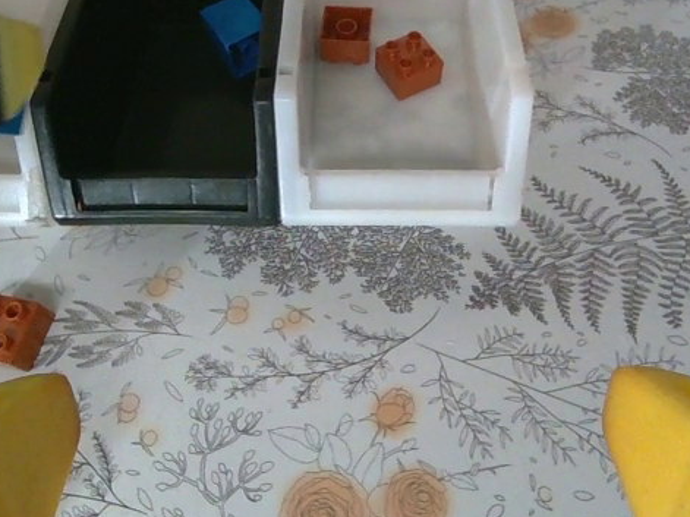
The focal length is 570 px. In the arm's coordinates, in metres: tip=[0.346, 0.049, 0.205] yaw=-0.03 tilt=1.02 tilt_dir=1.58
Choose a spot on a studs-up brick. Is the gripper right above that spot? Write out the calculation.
Studs-up brick: pixel (5, 330)
Where the gripper would land: (367, 496)
Gap right in the picture ≈ -0.175 m
Gap up in the picture ≈ 0.073 m
Picture right, in the arm's axes = (cos(yaw), sin(yaw)) = (cos(-0.03), sin(-0.03)) = (1.000, -0.030)
Picture up, in the arm's axes = (-sin(yaw), cos(yaw)) = (0.030, 1.000)
Move = gap right × picture right + gap up × picture up = -0.175 × (1.000, -0.030) + 0.073 × (0.030, 1.000) = (-0.173, 0.078) m
Goal = tip + move = (0.346, 0.049) + (-0.173, 0.078) = (0.173, 0.127) m
Distance to move = √((-0.173)² + 0.078²) = 0.190 m
Lined up (within 0.02 m)? 0.190 ≥ 0.02, so no
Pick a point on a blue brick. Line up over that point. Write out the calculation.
Blue brick: pixel (233, 18)
Where the gripper would land: (367, 496)
Gap right in the picture ≈ -0.072 m
Gap up in the picture ≈ 0.265 m
Picture right, in the arm's axes = (cos(yaw), sin(yaw)) = (cos(-0.03), sin(-0.03)) = (1.000, -0.030)
Picture up, in the arm's axes = (-sin(yaw), cos(yaw)) = (0.030, 1.000)
Move = gap right × picture right + gap up × picture up = -0.072 × (1.000, -0.030) + 0.265 × (0.030, 1.000) = (-0.064, 0.267) m
Goal = tip + move = (0.346, 0.049) + (-0.064, 0.267) = (0.282, 0.316) m
Distance to move = √((-0.064)² + 0.267²) = 0.275 m
Lined up before the move (within 0.02 m)? 0.275 ≥ 0.02, so no
